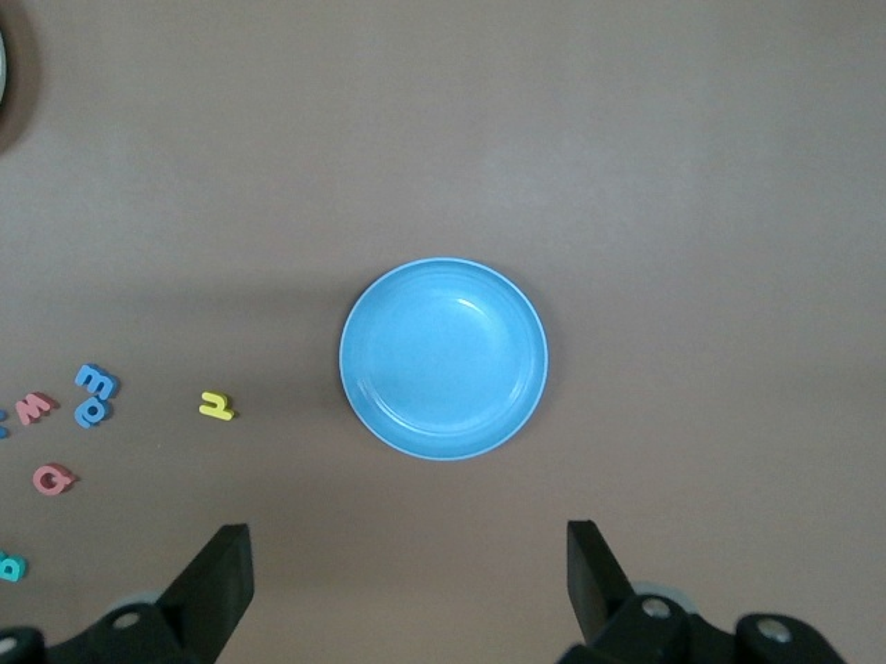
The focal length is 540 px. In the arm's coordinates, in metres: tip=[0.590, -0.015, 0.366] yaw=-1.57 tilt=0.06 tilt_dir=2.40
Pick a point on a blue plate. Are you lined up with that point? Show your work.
Blue plate: at (445, 346)
Spot straight below the gripper: (446, 334)
Error right in the picture ≈ -0.001 m
Error up in the picture ≈ -0.012 m
Picture right, in the arm's axes = (cos(yaw), sin(yaw)) = (cos(-1.57), sin(-1.57)) = (0.001, -1.000)
Picture up, in the arm's axes = (-sin(yaw), cos(yaw)) = (1.000, 0.001)
Move = error right * picture right + error up * picture up = -0.001 * (0.001, -1.000) + (-0.012) * (1.000, 0.001) = (-0.012, 0.001) m
Target = tip + move = (0.590, -0.015) + (-0.012, 0.001) = (0.578, -0.014) m
Distance to move = sqrt((-0.012)^2 + 0.001^2) = 0.012 m
Lined up (within 0.02 m)? 0.012 < 0.02, so yes
